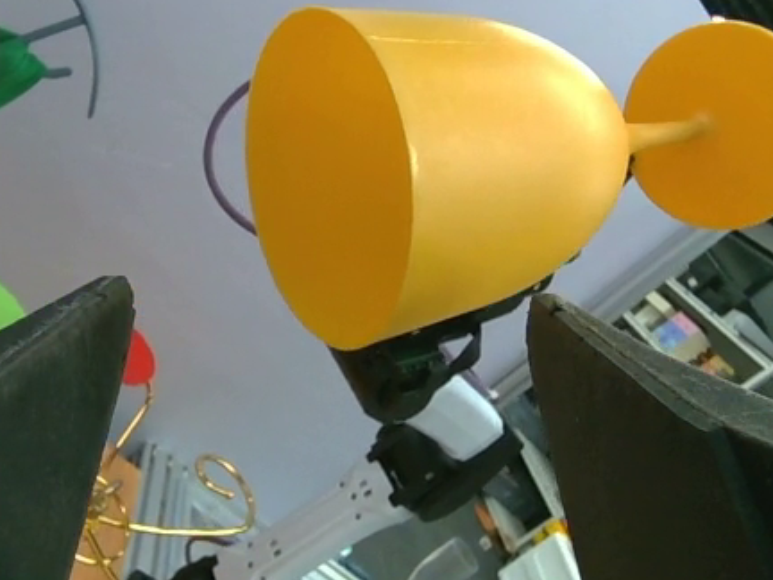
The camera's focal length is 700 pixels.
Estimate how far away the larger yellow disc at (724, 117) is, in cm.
24.8
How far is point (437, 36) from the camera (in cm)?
15.3
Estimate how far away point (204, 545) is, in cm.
91.2
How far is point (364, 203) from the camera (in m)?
0.150
